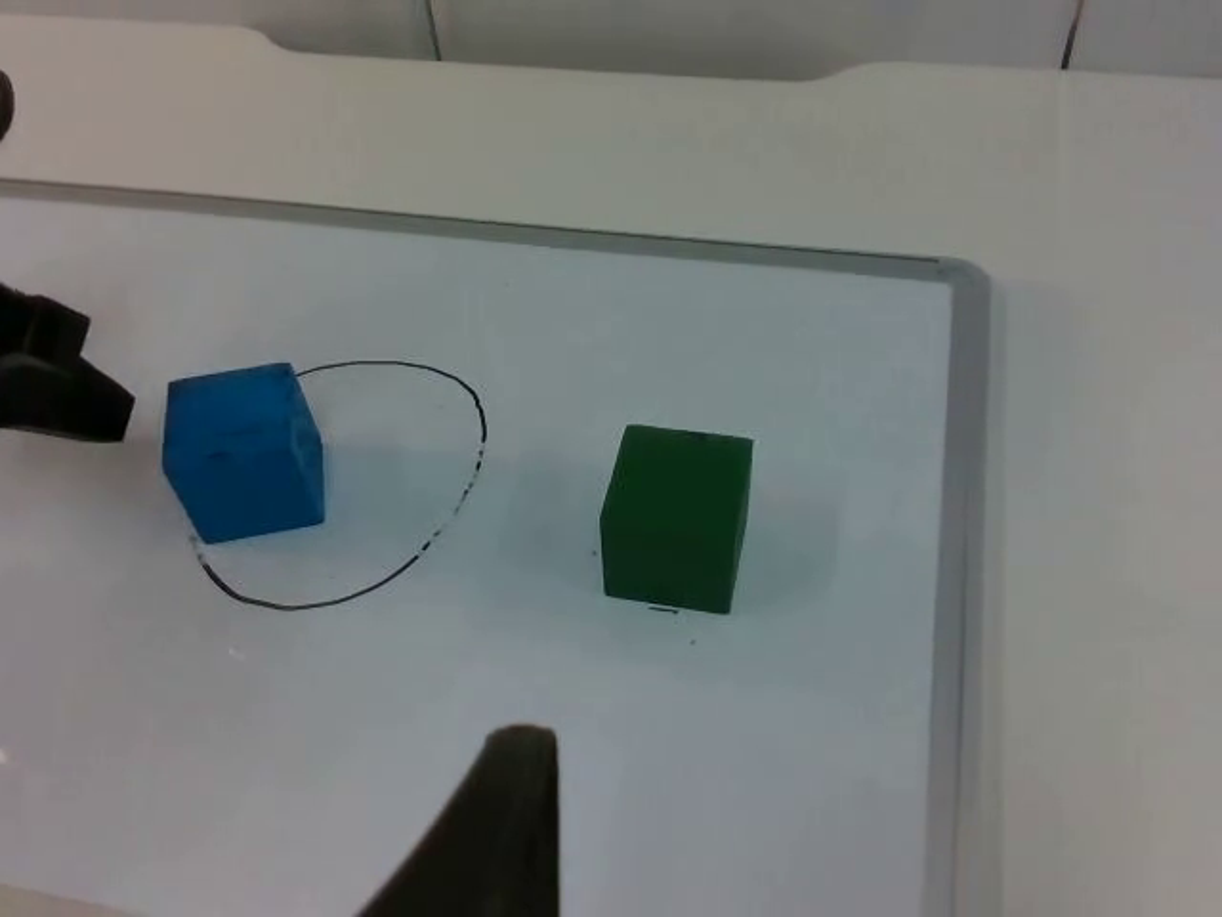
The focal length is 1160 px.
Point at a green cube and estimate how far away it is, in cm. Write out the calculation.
Position in the image: (678, 518)
Endpoints: (662, 607), (684, 431)
Span in the image = sqrt((684 - 662)^2 + (607 - 431)^2) = 177 px
Real span ≈ 6.8 cm
Distance = focal length * real span / span in the image = 1160 * 6.8 / 177 = 44.6 cm
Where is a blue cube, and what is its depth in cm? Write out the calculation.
Position in the image: (241, 453)
Endpoints: (228, 370), (255, 536)
Span in the image = sqrt((255 - 228)^2 + (536 - 370)^2) = 168 px
Real span ≈ 6.8 cm
Distance = focal length * real span / span in the image = 1160 * 6.8 / 168 = 47.0 cm
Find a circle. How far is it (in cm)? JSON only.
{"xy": [468, 430], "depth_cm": 51.4}
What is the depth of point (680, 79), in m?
0.70
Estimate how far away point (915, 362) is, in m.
0.53
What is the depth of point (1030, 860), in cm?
37.6
